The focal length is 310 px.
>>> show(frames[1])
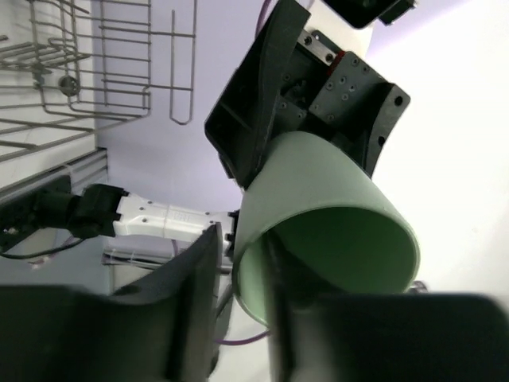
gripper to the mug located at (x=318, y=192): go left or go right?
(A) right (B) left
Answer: (A)
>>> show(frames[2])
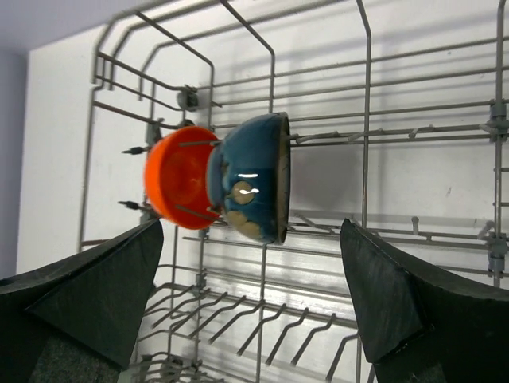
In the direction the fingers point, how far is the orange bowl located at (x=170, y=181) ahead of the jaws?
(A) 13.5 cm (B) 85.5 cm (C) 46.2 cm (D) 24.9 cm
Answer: (A)
